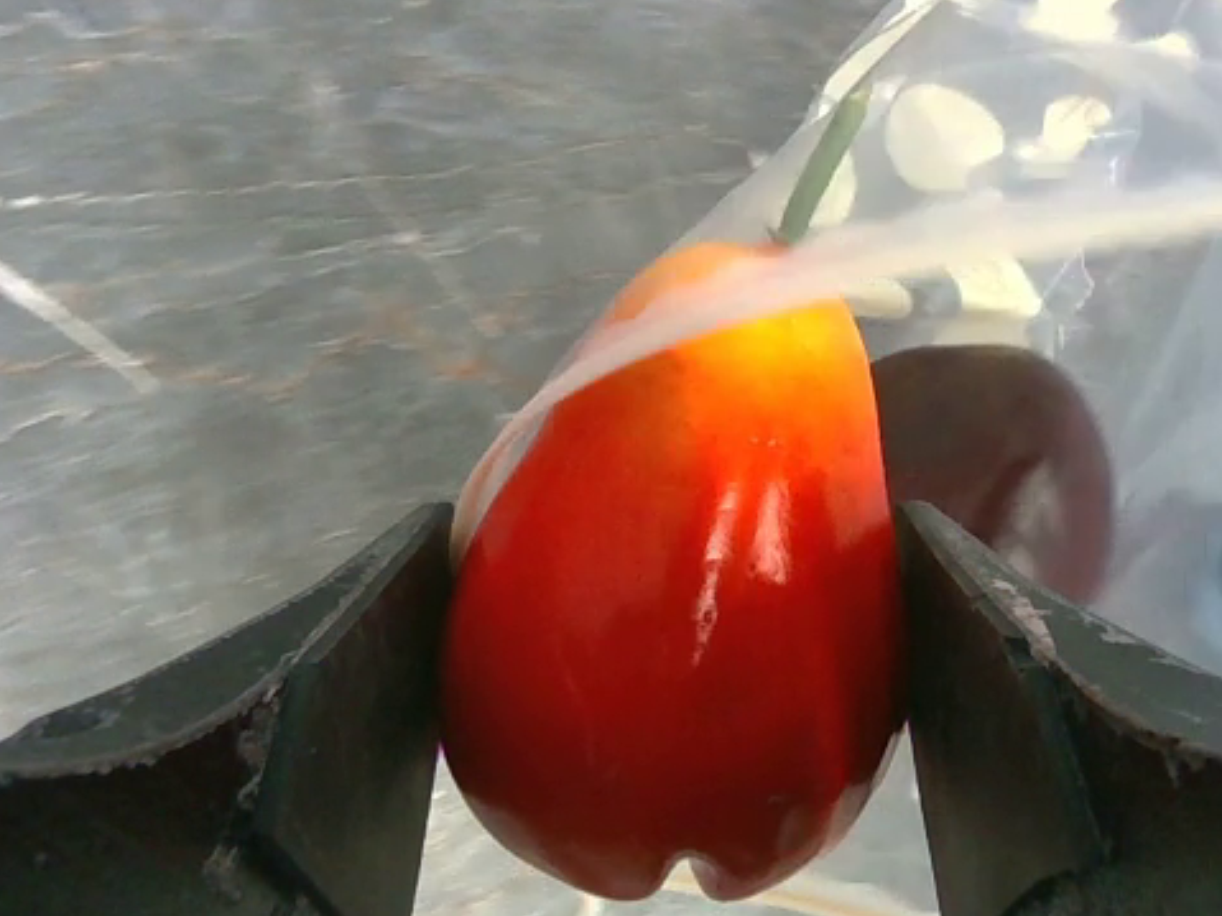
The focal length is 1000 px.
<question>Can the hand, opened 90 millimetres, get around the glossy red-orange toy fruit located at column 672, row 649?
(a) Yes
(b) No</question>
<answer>(a)</answer>
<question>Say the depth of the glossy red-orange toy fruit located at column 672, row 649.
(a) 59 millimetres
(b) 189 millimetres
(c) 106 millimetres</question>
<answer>(c)</answer>
